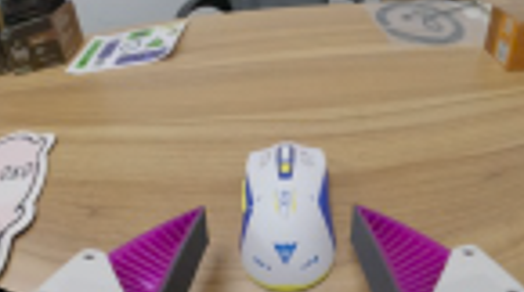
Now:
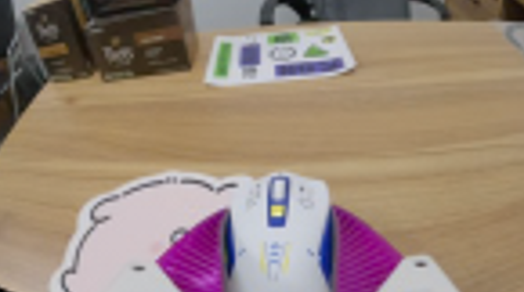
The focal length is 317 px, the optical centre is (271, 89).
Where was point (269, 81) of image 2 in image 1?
[109, 68]
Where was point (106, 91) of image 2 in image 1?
[15, 82]
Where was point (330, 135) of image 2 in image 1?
[120, 107]
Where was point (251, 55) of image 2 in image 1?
[109, 49]
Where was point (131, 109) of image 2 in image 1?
[21, 94]
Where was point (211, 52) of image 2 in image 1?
[83, 48]
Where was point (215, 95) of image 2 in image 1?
[69, 81]
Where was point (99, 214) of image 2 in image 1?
out of view
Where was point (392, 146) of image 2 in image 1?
[158, 116]
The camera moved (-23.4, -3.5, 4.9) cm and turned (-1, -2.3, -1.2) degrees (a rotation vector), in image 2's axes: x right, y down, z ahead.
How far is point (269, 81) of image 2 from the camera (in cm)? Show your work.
In image 1: (109, 68)
Lens distortion: too large to triangulate
Estimated depth ≈ 40.8 cm
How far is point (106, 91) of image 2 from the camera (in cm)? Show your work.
In image 1: (15, 82)
Lens distortion: too large to triangulate
Estimated depth ≈ 42.7 cm
